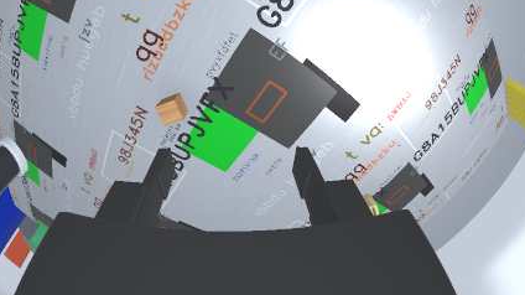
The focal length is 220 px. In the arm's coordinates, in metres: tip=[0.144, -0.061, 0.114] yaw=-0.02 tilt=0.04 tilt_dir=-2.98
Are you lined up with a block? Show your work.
Block: pixel (172, 109)
Where the gripper would land: (237, 90)
Offset right in the image ≈ -0.062 m
Offset up in the image ≈ -0.011 m
Image right, in the arm's axes = (cos(yaw), sin(yaw)) = (cos(-0.02), sin(-0.02)) = (1.000, -0.020)
Image up, in the arm's axes = (-sin(yaw), cos(yaw)) = (0.020, 1.000)
Move = offset right · image right + offset up · image up = -0.062 · (1.000, -0.020) + (-0.011) · (0.020, 1.000) = (-0.062, -0.010) m
Goal = tip + move = (0.144, -0.061) + (-0.062, -0.010) = (0.082, -0.071) m
Distance to move = √((-0.062)² + (-0.010)²) = 0.063 m
Lined up (within 0.02 m)? 0.063 ≥ 0.02, so no
